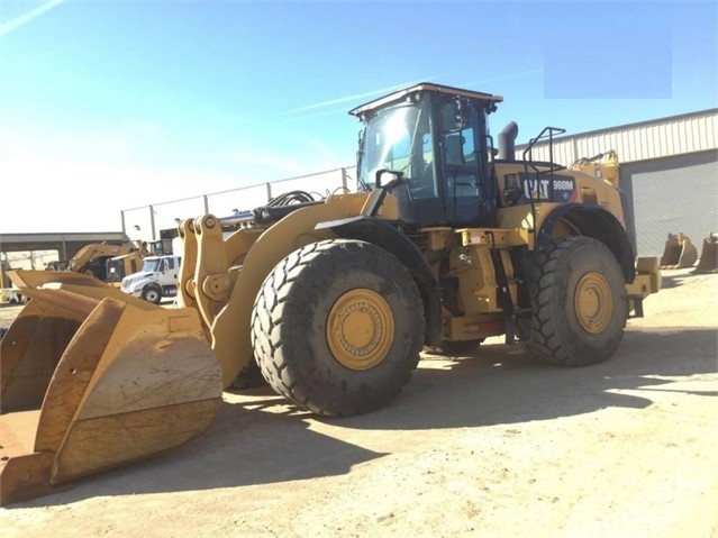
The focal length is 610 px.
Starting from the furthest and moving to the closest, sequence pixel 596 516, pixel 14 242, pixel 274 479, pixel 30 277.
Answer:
pixel 14 242
pixel 30 277
pixel 274 479
pixel 596 516

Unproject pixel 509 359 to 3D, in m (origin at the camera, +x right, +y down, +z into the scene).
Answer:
(1.86, 1.12, 7.48)

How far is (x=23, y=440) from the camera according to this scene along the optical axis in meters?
3.86

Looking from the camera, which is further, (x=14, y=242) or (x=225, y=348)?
(x=14, y=242)

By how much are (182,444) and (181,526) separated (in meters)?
1.01

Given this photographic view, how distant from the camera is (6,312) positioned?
27.5 meters

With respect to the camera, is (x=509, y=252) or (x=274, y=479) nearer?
(x=274, y=479)

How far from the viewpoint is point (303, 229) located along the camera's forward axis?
213 inches

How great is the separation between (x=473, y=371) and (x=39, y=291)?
447 cm

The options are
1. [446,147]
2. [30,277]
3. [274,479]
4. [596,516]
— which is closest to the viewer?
[596,516]

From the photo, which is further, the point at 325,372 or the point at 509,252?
the point at 509,252

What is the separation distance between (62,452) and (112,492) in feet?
1.24

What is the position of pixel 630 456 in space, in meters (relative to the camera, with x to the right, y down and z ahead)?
(1.68, 1.16, 3.75)

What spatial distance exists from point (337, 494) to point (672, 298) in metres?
11.8

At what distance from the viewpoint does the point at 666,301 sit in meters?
12.5

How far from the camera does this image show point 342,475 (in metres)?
3.63

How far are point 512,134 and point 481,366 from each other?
10.9ft

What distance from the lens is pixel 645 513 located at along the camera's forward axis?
299 cm

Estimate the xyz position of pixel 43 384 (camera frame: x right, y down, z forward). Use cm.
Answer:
(-261, 96, 502)

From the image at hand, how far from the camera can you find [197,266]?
5328 millimetres

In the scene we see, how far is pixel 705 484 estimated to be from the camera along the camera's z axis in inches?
130

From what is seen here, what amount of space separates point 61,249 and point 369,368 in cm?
5367

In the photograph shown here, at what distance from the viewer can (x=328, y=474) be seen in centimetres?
367
